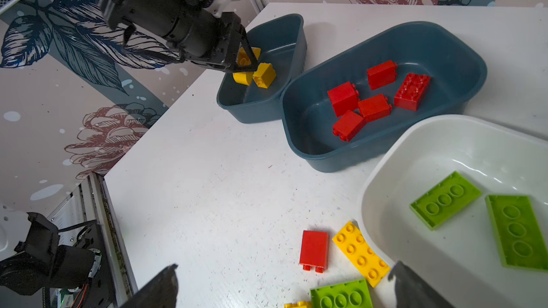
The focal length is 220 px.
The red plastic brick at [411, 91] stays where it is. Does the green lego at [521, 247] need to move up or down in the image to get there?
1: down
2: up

2

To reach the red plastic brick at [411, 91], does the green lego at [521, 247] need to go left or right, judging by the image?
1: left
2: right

1

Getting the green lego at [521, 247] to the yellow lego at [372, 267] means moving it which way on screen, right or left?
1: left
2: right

1

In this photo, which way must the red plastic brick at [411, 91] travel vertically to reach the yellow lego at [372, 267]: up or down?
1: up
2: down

2

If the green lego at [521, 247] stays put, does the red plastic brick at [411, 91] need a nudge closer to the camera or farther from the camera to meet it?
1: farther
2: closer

2

